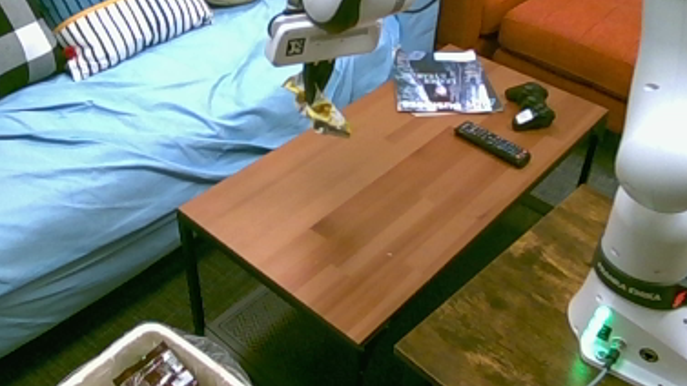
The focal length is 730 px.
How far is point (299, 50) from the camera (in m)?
1.134
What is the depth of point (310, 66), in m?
1.179
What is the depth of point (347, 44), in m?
1.177
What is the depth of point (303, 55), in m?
1.145
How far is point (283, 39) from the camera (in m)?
1.103
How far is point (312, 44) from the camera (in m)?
1.140
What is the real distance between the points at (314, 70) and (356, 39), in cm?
8.5
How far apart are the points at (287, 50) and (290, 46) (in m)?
0.008
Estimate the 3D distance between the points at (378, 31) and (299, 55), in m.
0.142
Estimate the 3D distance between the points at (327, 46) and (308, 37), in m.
0.041
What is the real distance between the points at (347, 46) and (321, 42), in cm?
5.3
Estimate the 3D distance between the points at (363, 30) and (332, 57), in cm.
6.7
